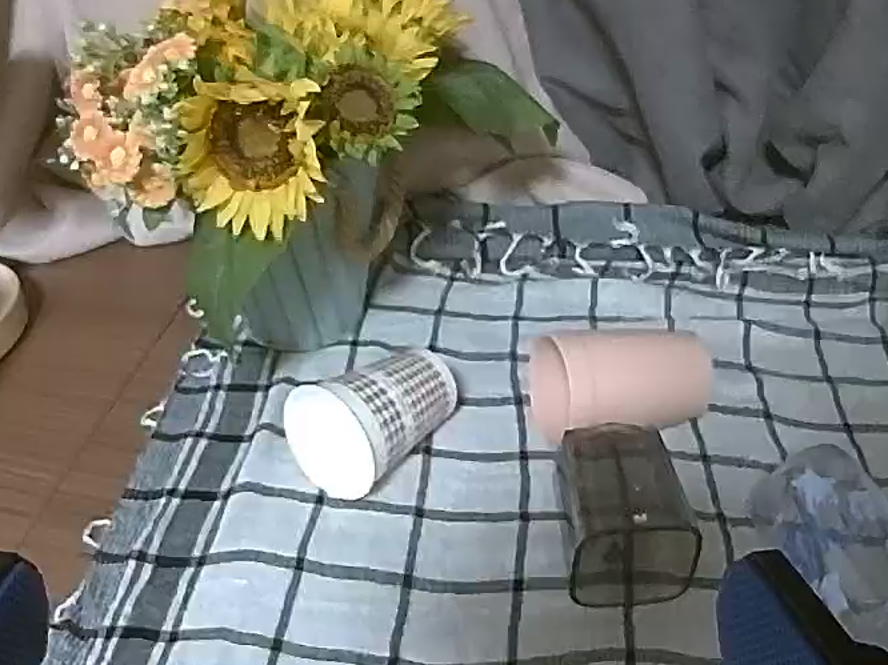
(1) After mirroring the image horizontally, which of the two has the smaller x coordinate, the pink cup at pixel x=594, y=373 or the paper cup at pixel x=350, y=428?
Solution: the pink cup
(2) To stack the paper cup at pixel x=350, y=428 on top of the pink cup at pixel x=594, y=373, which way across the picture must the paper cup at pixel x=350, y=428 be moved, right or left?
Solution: right
